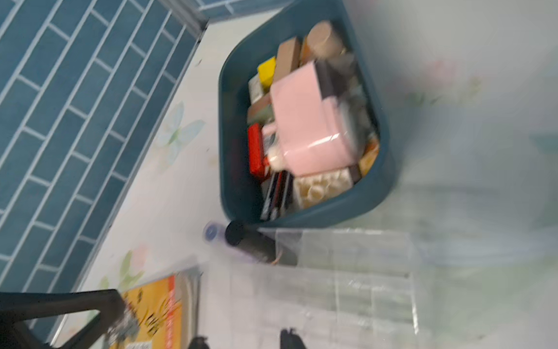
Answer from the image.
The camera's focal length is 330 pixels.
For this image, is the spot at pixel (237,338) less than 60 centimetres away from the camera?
Yes

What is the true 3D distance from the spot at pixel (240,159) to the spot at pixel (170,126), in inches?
10.0

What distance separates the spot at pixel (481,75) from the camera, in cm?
29.8

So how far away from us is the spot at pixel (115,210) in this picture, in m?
0.599

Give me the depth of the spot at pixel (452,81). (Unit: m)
0.309

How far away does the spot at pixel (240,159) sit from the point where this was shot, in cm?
34.9

